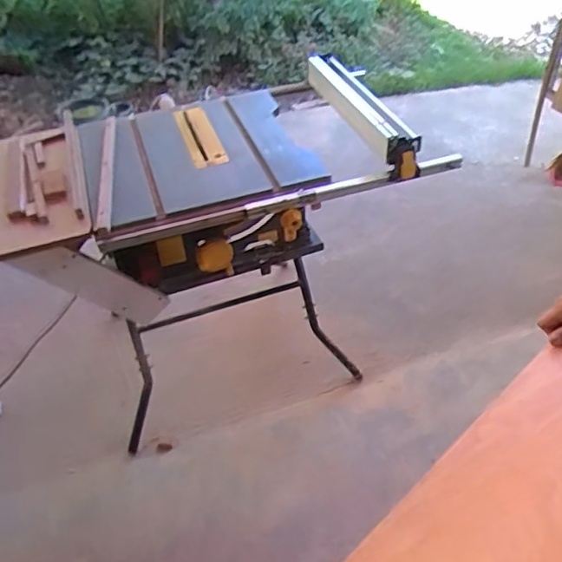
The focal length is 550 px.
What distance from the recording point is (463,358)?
6.846 ft

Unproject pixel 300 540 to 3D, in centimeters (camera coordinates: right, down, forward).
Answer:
(5.5, 73.6, 155.7)

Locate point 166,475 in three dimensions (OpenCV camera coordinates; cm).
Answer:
(-38.1, 65.1, 183.6)

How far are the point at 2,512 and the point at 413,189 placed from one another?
7.546ft

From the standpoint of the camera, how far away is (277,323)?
2.088m

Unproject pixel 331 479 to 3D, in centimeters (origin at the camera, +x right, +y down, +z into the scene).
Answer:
(15.8, 61.8, 171.3)

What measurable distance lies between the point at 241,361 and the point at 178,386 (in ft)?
0.936

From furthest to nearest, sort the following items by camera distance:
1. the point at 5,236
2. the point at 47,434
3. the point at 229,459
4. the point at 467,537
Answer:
the point at 47,434, the point at 229,459, the point at 5,236, the point at 467,537

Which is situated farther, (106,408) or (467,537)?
(106,408)

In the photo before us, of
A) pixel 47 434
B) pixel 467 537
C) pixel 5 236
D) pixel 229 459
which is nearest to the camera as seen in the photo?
pixel 467 537

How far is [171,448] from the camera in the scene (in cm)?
189.8

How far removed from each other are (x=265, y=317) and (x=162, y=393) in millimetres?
547

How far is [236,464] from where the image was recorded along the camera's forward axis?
182.4 centimetres

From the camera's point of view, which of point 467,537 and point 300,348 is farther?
point 300,348

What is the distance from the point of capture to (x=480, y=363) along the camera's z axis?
2022 mm

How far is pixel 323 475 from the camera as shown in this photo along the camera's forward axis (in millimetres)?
1725

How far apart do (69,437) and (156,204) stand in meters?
1.047

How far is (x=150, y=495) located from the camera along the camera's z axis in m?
1.781

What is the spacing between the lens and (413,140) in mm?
1427

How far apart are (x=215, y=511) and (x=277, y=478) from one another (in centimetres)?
21.4

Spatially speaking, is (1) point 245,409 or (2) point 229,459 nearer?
(2) point 229,459

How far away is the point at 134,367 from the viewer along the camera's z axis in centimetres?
210.2

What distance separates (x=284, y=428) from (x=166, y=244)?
0.777 m
